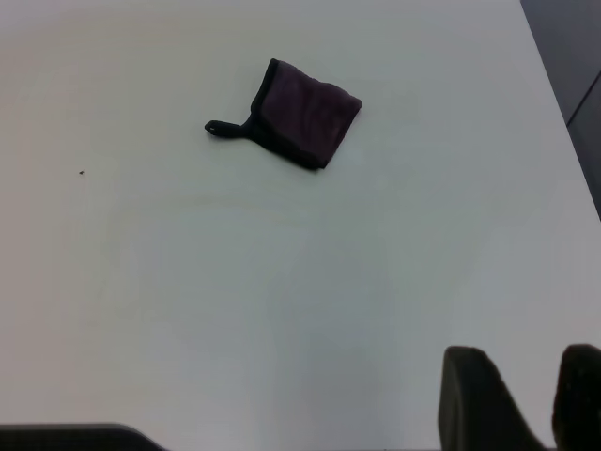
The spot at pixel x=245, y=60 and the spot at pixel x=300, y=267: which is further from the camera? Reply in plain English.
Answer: Comparing the spot at pixel x=300, y=267 and the spot at pixel x=245, y=60, the more distant object is the spot at pixel x=245, y=60.
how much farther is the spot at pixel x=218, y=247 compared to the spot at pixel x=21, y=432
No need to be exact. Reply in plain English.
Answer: Measured from the camera, the spot at pixel x=218, y=247 sits behind the spot at pixel x=21, y=432 by 10 cm.
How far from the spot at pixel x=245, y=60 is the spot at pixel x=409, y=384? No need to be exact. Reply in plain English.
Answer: Measured in 3D, the distance from the spot at pixel x=409, y=384 to the spot at pixel x=245, y=60 is 41 cm.
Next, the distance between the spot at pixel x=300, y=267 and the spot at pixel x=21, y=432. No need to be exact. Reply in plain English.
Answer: The direct distance between the spot at pixel x=300, y=267 and the spot at pixel x=21, y=432 works out to 26 cm.
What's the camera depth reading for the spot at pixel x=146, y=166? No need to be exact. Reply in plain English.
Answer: Seen from the camera, the spot at pixel x=146, y=166 lies at a depth of 58 cm.
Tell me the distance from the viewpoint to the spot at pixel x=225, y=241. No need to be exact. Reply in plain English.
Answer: The distance from the camera to the spot at pixel x=225, y=241 comes out to 54 cm.
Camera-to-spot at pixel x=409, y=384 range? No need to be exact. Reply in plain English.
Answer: Relative to the camera, the spot at pixel x=409, y=384 sits at a depth of 48 cm.
